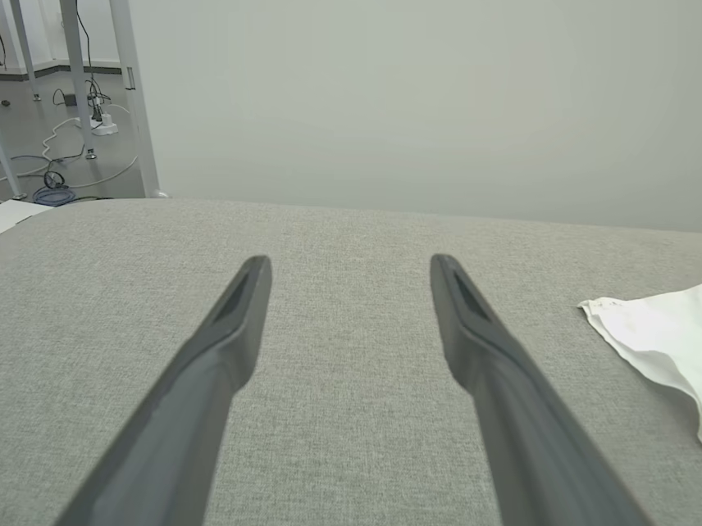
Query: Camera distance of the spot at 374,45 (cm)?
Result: 56.1 centimeters
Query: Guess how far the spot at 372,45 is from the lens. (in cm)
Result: 56.1 centimeters
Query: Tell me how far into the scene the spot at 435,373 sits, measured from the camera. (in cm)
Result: 25.7 centimeters
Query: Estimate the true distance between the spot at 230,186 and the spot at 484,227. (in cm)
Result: 45.1 centimeters
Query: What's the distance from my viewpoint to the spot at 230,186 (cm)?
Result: 69.6 centimeters
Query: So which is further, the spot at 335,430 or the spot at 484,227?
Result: the spot at 484,227
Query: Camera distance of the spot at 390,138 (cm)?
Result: 64.3 centimeters
